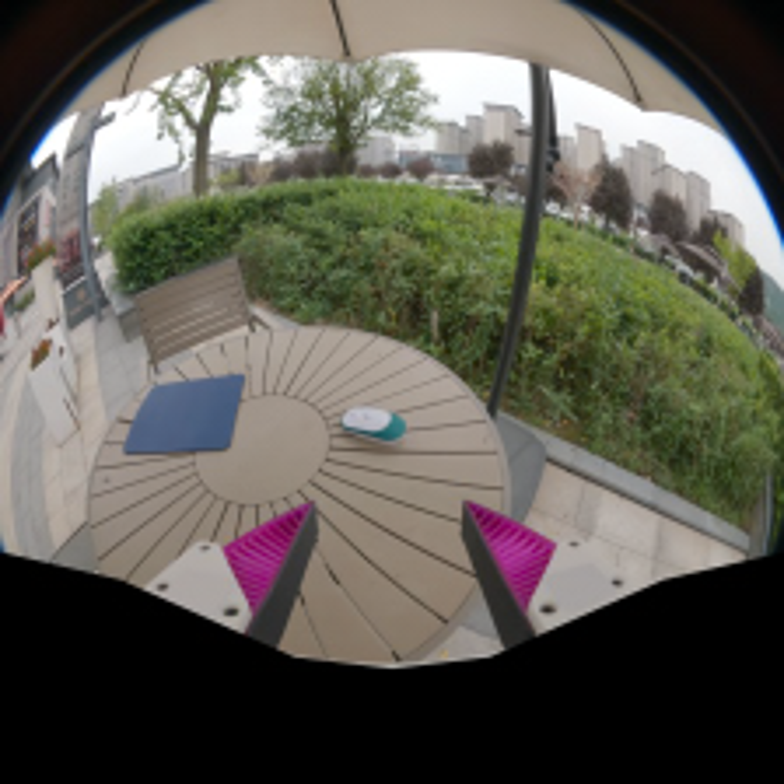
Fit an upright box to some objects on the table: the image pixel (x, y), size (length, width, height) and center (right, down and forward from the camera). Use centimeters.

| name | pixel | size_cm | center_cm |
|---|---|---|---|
| white and teal mouse | [365, 421] | [10.0, 4.8, 3.0] | [-3.0, 5.4, 48.3] |

